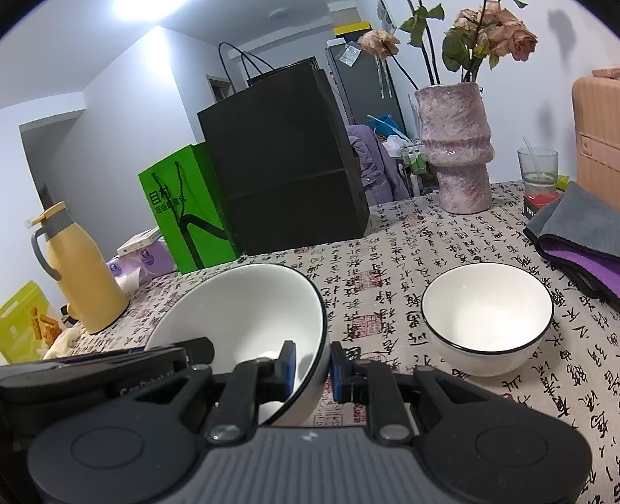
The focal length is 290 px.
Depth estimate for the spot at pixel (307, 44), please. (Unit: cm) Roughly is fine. 348
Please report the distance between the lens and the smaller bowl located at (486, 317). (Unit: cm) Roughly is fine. 25
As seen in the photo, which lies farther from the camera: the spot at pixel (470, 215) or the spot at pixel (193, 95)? spot at pixel (193, 95)
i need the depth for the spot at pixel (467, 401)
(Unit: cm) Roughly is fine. 7
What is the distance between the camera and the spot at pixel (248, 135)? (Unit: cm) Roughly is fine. 48
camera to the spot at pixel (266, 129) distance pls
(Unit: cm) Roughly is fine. 47
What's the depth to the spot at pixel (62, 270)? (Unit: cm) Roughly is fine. 47
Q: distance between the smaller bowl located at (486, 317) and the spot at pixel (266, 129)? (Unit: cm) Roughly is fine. 46
